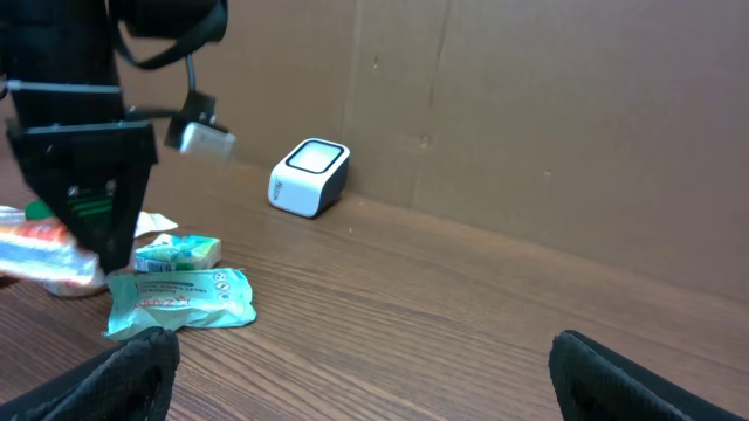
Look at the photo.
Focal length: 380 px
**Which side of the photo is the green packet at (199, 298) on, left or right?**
Left

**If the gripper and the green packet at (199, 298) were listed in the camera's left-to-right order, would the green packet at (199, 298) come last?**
No

